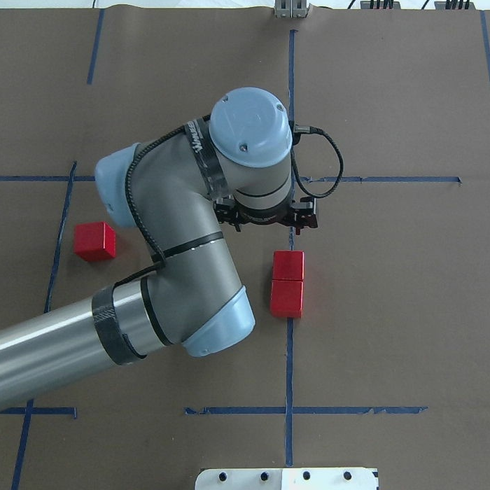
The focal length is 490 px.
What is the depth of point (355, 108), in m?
0.952
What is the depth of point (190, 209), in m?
0.472
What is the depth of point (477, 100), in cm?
96.7
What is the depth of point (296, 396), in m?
0.763
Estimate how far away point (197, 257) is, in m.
0.469
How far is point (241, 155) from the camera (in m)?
0.461
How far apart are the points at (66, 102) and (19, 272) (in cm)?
34.3
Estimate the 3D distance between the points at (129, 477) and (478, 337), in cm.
57.9
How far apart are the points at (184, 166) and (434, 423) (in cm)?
55.4
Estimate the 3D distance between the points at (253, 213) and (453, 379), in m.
0.427
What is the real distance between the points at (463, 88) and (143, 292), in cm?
77.3
